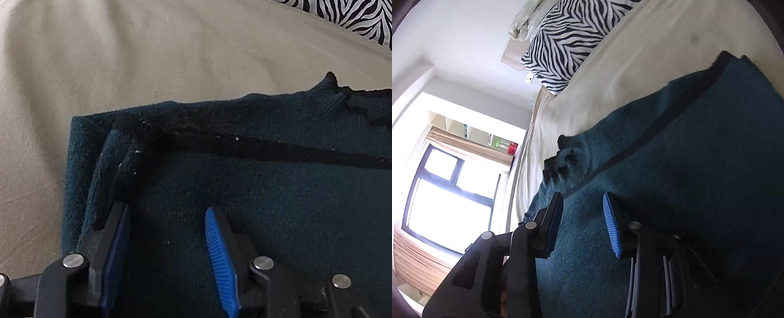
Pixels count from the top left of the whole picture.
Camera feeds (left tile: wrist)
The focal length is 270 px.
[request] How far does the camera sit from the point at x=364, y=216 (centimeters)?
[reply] approximately 13.1 centimeters
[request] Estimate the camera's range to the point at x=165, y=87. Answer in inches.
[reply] approximately 7.2 inches
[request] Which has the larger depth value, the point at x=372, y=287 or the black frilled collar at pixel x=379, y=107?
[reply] the black frilled collar at pixel x=379, y=107
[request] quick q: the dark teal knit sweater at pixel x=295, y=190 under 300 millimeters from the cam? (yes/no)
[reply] yes
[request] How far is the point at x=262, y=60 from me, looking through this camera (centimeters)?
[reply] approximately 23.9 centimeters
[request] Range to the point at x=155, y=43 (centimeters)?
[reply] approximately 22.1 centimeters
